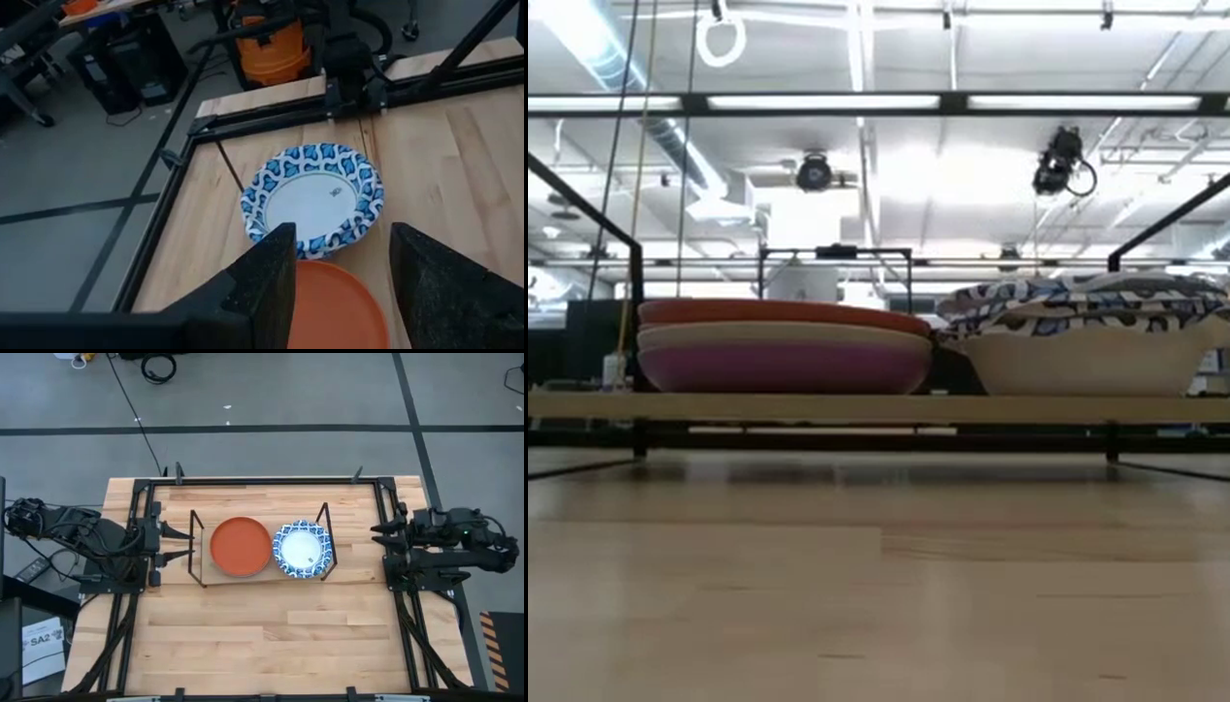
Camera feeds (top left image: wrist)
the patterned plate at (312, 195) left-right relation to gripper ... left
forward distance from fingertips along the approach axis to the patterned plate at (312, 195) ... 16.3 in
